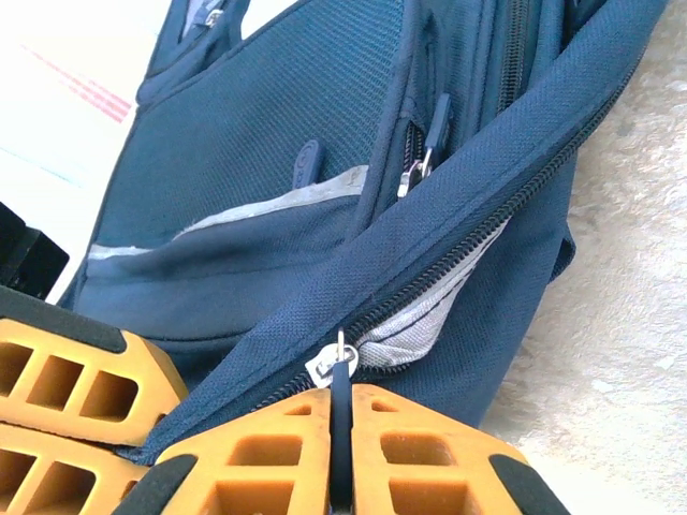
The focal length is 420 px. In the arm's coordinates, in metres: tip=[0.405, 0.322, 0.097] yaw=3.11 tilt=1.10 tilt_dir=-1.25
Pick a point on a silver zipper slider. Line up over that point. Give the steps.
Silver zipper slider: at (335, 353)
Spot straight below the gripper: (471, 442)
Error right in the image ≈ -0.002 m
Error up in the image ≈ 0.013 m
Image right, in the arm's axes = (cos(yaw), sin(yaw)) = (cos(3.11), sin(3.11)) = (-1.000, 0.032)
Image up, in the arm's axes = (-sin(yaw), cos(yaw)) = (-0.032, -1.000)
Move = error right × image right + error up × image up = -0.002 × (-1.000, 0.032) + 0.013 × (-0.032, -1.000) = (0.002, -0.013) m
New position = tip + move = (0.405, 0.322) + (0.002, -0.013) = (0.407, 0.309) m
Distance to move = √(0.002² + (-0.013)²) = 0.013 m
Already lined up (within 0.02 m)? 0.013 < 0.02, so yes
